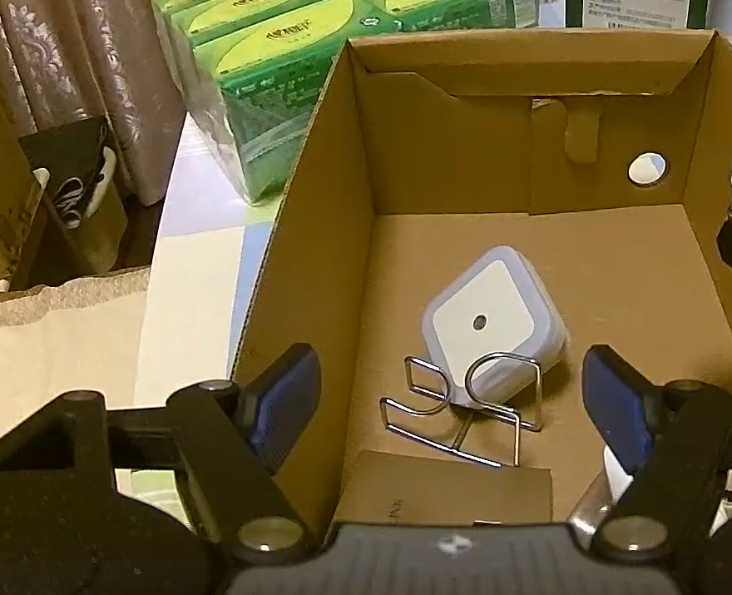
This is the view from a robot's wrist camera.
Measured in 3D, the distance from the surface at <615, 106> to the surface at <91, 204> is 1244 millimeters.
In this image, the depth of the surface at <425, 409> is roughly 305 millimeters.
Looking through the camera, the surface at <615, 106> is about 318 millimeters away.
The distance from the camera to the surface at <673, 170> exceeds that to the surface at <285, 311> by 127 millimeters.
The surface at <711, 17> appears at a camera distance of 543 millimeters.
